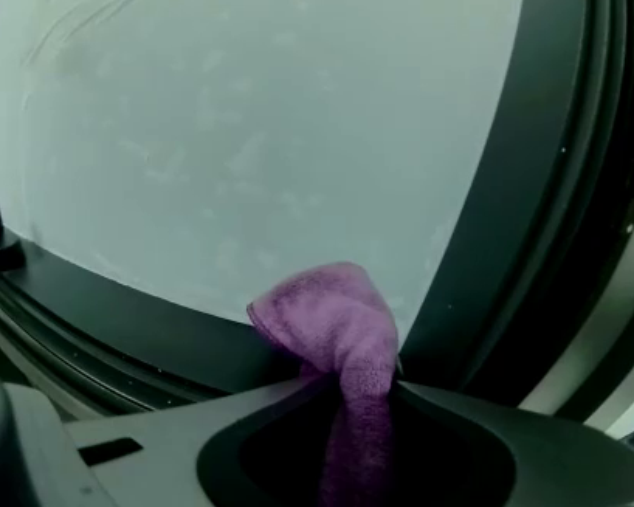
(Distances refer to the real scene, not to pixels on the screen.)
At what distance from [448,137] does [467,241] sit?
5.3 centimetres

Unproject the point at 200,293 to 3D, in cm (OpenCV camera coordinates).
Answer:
(-7.9, 2.6, 15.6)

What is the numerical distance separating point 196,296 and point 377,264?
123 mm

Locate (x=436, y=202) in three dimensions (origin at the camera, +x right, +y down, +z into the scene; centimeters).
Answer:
(6.0, -2.7, 10.8)

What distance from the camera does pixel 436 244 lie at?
117 millimetres

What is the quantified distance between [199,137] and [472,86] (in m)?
0.141

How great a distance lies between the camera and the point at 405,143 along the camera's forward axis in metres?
0.101

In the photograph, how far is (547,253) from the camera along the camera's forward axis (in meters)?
0.058

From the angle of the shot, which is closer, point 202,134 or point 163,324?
point 202,134

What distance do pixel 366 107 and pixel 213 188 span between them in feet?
0.294

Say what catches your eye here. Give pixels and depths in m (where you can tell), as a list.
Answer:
- bottom rail (109, 303)
- purple cloth (334, 317): 0.110 m

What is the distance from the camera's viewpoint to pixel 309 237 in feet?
0.421

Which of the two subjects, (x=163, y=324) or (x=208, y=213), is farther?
(x=163, y=324)

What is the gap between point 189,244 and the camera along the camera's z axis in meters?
0.143

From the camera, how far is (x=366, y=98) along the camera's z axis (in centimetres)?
9.7

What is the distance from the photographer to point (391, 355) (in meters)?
0.094

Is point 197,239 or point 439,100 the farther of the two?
point 197,239

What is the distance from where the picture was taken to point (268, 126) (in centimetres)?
11.0
